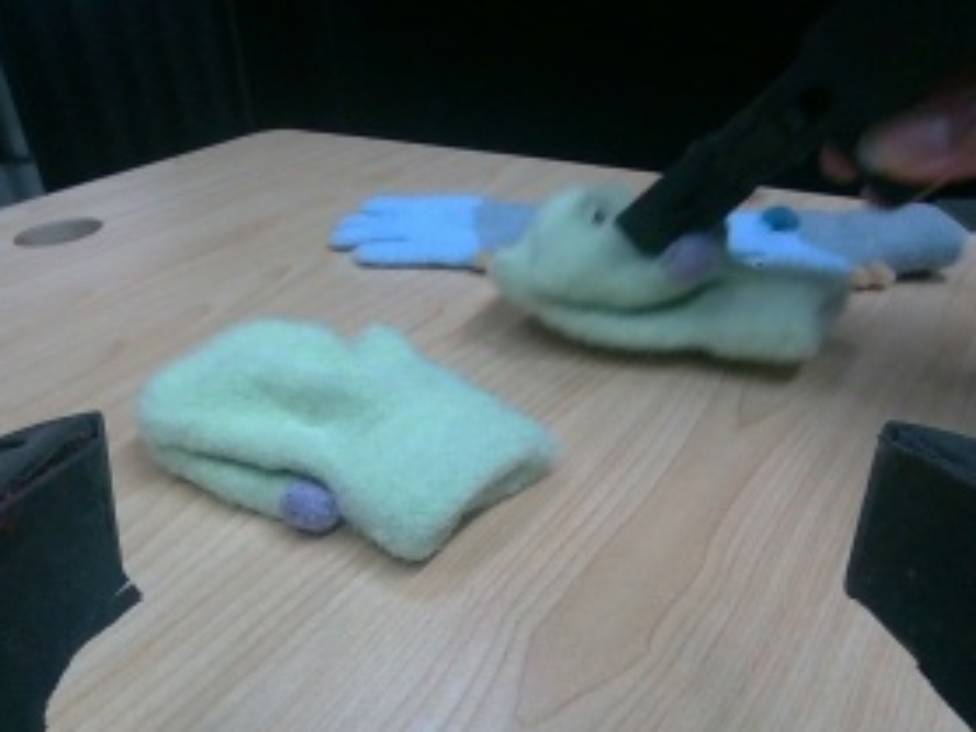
Give your best guess for how wide the fabric at (295, 411) is.
11.2 cm.
